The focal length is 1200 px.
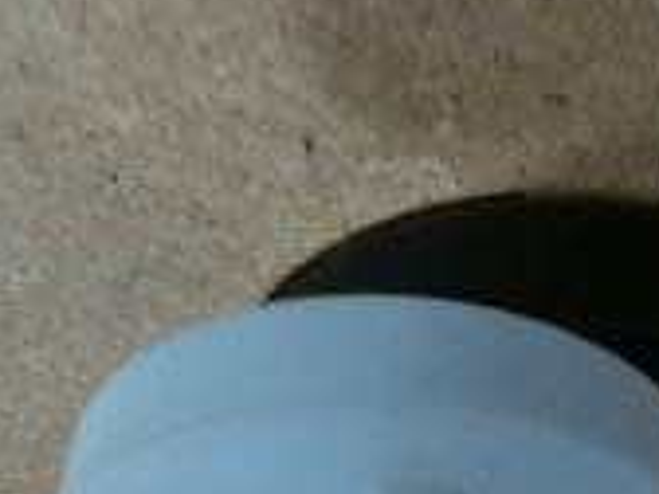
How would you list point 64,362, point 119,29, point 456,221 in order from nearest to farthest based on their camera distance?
point 119,29
point 456,221
point 64,362

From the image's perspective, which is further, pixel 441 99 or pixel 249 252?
pixel 249 252

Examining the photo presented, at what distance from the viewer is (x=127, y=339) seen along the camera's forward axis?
0.793 ft

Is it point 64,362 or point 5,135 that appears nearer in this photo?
point 5,135

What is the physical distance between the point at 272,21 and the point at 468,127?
0.126ft

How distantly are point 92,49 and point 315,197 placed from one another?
4.8 centimetres

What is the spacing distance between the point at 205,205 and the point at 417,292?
4.2 cm

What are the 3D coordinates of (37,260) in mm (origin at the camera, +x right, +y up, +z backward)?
(-55, -3, -225)

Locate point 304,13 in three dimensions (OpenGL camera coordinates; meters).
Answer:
(-0.004, 0.036, -0.182)

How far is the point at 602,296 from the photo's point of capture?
7.67 inches

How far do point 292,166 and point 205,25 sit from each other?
0.032 m

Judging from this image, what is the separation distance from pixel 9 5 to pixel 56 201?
0.042m

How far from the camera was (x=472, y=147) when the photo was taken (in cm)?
20.2

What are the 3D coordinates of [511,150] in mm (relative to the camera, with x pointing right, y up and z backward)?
(31, 16, -203)

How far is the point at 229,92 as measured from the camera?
194mm

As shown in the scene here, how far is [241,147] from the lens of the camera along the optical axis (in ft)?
0.665

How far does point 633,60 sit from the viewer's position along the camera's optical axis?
0.189 metres

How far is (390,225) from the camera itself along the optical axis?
0.216 m

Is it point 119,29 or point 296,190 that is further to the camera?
point 296,190

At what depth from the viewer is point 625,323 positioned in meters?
0.191

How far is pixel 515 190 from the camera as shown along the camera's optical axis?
0.688 ft

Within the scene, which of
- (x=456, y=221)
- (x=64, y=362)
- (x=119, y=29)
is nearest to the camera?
(x=119, y=29)
